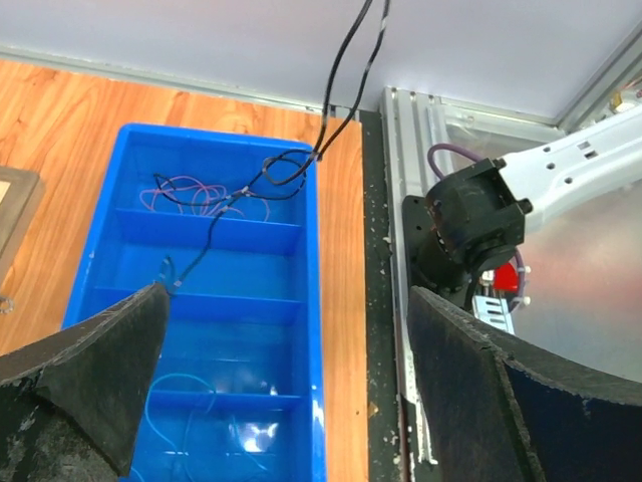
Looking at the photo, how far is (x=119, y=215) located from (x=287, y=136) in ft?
0.856

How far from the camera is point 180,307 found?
38.7 cm

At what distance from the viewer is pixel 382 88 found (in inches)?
26.91

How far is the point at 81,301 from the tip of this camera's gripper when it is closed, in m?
0.244

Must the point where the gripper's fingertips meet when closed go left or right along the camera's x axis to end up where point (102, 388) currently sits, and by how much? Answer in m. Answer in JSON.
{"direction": "left", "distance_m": 0.036}

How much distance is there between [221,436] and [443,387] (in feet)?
0.998

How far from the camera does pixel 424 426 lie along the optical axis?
0.422 meters

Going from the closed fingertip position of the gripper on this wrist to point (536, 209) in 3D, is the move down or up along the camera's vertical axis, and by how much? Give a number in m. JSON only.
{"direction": "up", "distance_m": 0.045}

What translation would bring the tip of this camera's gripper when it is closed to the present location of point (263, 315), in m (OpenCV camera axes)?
(-0.043, 0.052, 0.261)

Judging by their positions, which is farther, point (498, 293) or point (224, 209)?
point (498, 293)

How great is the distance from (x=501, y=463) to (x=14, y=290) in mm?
451

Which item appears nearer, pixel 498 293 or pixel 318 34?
pixel 498 293

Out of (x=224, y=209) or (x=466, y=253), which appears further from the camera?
(x=224, y=209)

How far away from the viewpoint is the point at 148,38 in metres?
0.611

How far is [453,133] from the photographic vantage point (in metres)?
0.655

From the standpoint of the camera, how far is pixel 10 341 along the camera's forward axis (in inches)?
14.55

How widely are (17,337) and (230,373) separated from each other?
0.646ft

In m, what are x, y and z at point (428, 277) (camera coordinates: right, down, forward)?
(0.117, 0.040, 0.484)

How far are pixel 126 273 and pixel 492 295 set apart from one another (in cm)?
40.5

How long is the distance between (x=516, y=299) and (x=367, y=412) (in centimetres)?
22.5

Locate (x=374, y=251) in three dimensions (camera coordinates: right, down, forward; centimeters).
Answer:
(6.3, 1.3, 52.6)

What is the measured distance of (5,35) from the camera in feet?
1.972

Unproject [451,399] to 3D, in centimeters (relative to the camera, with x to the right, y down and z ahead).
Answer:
(3.3, 4.0, 11.1)

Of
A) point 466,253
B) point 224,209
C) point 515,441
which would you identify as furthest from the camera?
point 224,209

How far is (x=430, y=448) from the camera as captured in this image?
1.334 feet

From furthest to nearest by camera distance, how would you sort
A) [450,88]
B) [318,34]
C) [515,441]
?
[450,88] → [318,34] → [515,441]

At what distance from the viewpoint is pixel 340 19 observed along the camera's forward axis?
591 millimetres
